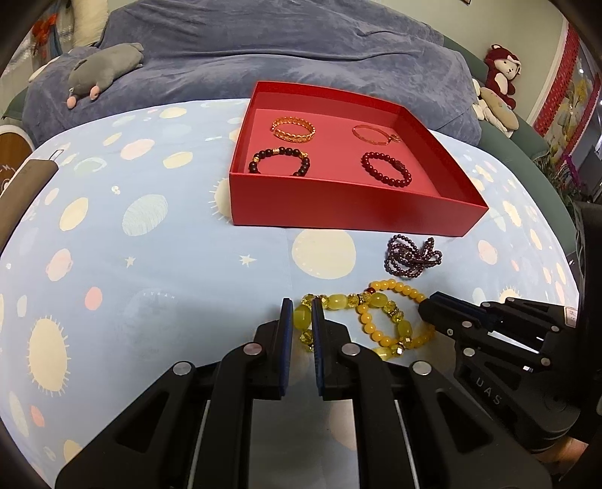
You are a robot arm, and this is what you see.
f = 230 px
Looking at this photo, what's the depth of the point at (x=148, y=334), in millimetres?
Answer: Approximately 116 mm.
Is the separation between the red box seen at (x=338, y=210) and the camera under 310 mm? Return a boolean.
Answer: True
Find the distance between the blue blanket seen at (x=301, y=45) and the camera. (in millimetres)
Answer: Approximately 800 mm.
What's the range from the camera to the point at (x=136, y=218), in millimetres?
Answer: Approximately 164 mm.
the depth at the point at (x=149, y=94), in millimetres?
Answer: Approximately 543 mm.
